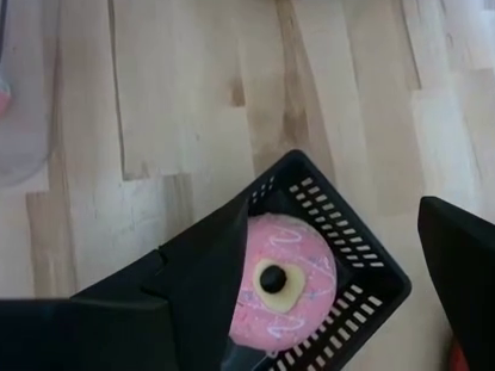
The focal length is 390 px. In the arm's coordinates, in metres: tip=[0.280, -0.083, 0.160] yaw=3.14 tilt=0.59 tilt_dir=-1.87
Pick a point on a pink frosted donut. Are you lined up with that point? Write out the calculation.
Pink frosted donut: at (285, 243)
Where the gripper would land: (280, 226)
Error right in the image: about 0.003 m
Error up in the image: about -0.010 m
Image right, in the arm's axes = (cos(yaw), sin(yaw)) = (cos(3.14), sin(3.14)) = (-1.000, 0.002)
Image up, in the arm's axes = (-sin(yaw), cos(yaw)) = (-0.002, -1.000)
Move = error right * image right + error up * image up = 0.003 * (-1.000, 0.002) + (-0.010) * (-0.002, -1.000) = (-0.003, 0.010) m
Goal = tip + move = (0.280, -0.083) + (-0.003, 0.010) = (0.277, -0.073) m
Distance to move = sqrt((-0.003)^2 + 0.010^2) = 0.010 m
Lined up (within 0.02 m)? 0.010 < 0.02, so yes
